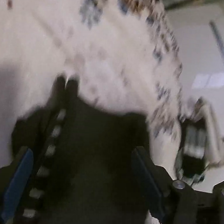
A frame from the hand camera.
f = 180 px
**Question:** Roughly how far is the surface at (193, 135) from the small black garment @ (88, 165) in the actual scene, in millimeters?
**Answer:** 503

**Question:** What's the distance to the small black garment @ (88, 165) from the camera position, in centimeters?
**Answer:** 22.1

